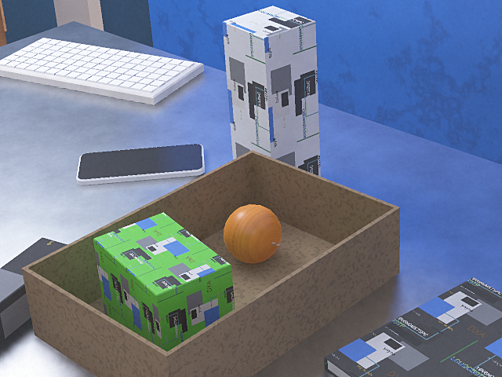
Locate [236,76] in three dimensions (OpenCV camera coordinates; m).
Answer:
(-0.016, -0.122, 1.147)

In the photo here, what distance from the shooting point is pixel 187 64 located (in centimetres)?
152.0

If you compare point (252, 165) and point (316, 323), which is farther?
point (252, 165)

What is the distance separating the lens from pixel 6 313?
98.2cm

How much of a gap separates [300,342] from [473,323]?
15.7 cm

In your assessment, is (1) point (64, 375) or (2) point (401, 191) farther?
(2) point (401, 191)

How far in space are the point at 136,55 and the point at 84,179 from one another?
372mm

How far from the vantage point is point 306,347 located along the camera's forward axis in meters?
0.949

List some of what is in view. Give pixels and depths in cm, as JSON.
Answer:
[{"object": "phone", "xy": [140, 164], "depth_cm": 126.9}]

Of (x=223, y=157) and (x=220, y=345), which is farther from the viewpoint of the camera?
(x=223, y=157)

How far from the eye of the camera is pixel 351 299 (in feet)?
3.267

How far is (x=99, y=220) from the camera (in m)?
1.174

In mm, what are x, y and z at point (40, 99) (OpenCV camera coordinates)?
(-298, -126, 1485)

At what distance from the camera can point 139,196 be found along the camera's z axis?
1.216m

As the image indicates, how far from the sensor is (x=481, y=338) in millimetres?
922

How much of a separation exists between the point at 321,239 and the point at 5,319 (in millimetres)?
333

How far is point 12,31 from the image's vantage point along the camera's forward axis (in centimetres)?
349.2

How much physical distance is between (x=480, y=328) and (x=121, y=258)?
1.063 ft
